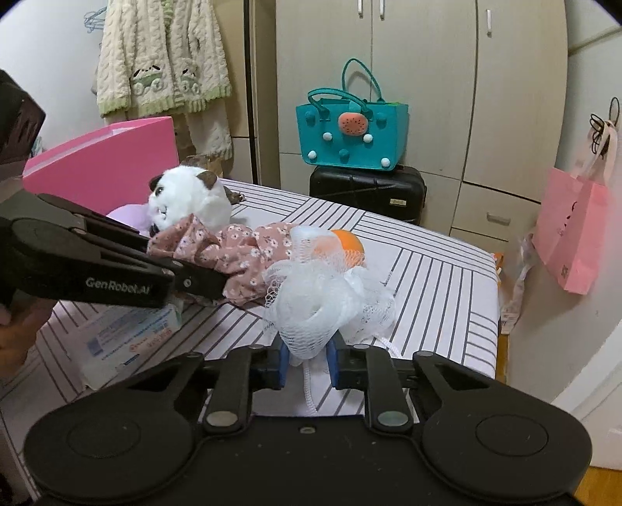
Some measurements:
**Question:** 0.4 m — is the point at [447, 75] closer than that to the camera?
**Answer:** No

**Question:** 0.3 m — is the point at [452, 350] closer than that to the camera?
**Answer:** Yes

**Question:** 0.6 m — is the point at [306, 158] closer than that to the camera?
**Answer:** No

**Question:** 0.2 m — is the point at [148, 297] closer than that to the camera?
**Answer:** Yes

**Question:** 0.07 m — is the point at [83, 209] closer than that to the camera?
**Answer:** No

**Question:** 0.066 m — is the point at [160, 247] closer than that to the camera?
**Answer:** No

